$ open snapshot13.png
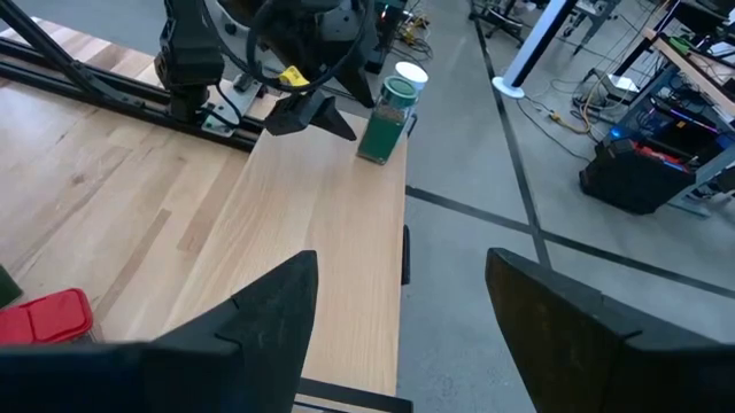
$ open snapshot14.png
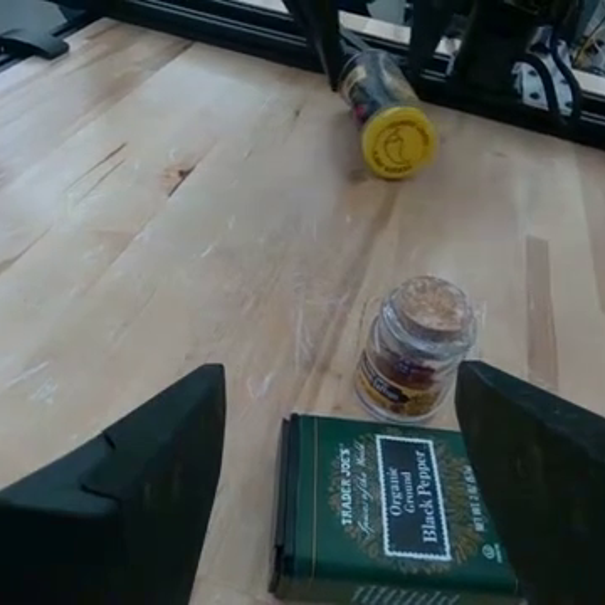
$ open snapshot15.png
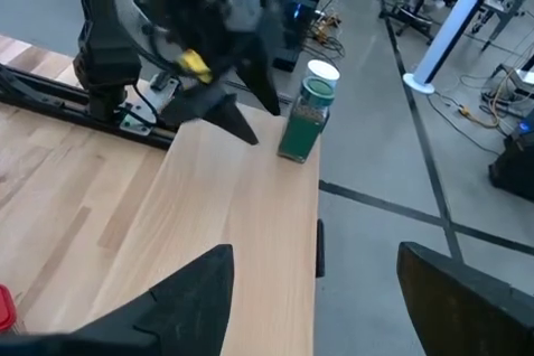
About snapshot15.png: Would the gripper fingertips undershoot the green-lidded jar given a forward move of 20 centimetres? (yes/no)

yes

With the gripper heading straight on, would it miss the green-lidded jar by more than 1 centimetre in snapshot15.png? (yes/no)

yes

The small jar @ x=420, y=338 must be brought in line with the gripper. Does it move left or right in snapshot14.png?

left

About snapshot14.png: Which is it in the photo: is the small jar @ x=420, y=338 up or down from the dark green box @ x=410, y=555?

up

